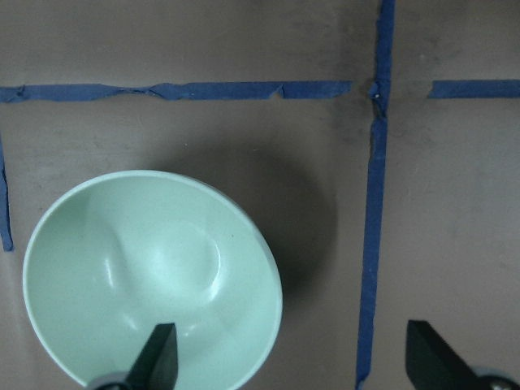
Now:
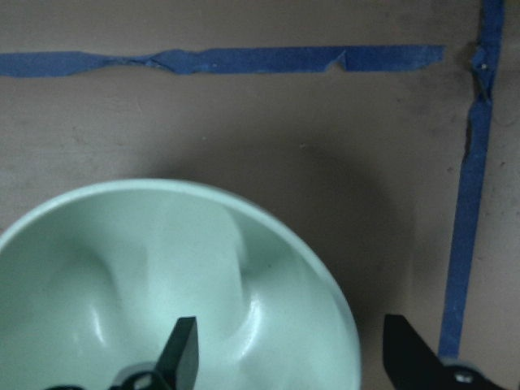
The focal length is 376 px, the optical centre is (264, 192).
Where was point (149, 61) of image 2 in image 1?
[147, 91]
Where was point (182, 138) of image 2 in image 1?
[170, 144]
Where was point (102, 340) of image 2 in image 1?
[112, 289]
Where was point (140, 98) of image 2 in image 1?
[141, 116]
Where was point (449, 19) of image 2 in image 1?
[354, 62]
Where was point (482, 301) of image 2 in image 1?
[389, 265]
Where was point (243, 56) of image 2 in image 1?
[212, 88]
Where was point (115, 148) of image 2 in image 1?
[123, 151]
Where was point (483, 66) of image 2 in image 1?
[377, 95]
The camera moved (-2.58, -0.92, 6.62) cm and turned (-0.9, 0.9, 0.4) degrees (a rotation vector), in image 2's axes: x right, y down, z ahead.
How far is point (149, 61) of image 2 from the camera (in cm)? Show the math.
Same point in image 1: (147, 91)
Lens distortion: small
With the camera's turn undone = (147, 91) rotated by (0.9, -0.9, -0.4) degrees = (139, 85)
Disparity in y = 85 − 61 = 24 px
Pixels from centre = 85 − 192 = -107 px
Depth = (focal length × move down − pixels from centre × move ahead) / disparity = (376 × (-0.92) − (-107) × 6.62) / 24 = (-345.92 − (-708.34)) / 24 = 362.42 / 24 = 15.1 cm
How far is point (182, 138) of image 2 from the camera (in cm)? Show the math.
Same point in image 1: (170, 144)
Lens distortion: small
With the camera's turn undone = (170, 144) rotated by (0.9, -0.9, -0.4) degrees = (163, 138)
Disparity in x = 163 − 182 = -19 px
Pixels from centre = 163 − 264 = -101 px
Depth = (focal length × move right − pixels from centre × move ahead) / disparity = (376 × (-2.58) − (-101) × 6.62) / (-19) = (-970.08 − (-668.62)) / (-19) = -301.46 / (-19) = 15.9 cm
